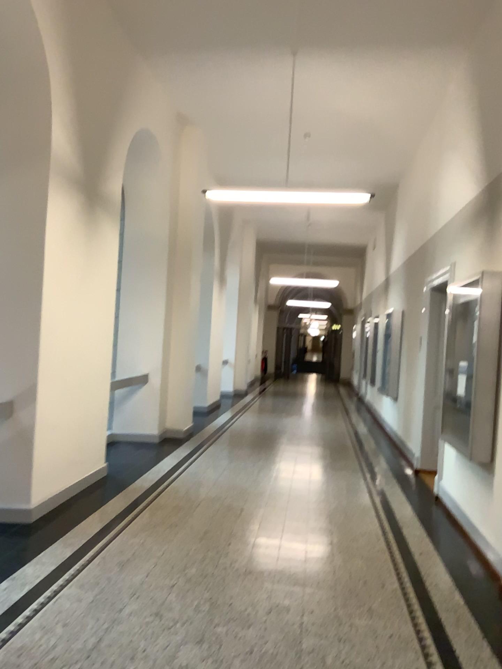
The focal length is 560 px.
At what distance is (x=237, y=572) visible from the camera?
3666 mm

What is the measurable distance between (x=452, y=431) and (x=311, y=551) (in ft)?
5.57

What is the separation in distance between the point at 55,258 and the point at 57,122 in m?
1.09

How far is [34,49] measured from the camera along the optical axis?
4.25 metres

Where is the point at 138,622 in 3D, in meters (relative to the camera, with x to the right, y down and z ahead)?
(-0.61, 1.54, 2.98)

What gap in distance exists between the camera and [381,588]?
3572 mm

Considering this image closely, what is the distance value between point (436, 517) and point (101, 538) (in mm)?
2844

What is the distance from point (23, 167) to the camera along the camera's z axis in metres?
4.38

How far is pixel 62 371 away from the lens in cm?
483

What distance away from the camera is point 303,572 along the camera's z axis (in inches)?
147

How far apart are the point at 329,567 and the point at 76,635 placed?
175cm

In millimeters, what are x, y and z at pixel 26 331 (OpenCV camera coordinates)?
(-1785, -5, 4414)

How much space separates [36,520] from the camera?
451cm

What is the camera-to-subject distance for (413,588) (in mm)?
3596

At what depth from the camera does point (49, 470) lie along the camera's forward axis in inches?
185

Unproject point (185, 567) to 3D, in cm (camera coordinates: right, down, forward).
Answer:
(-44, 155, 370)
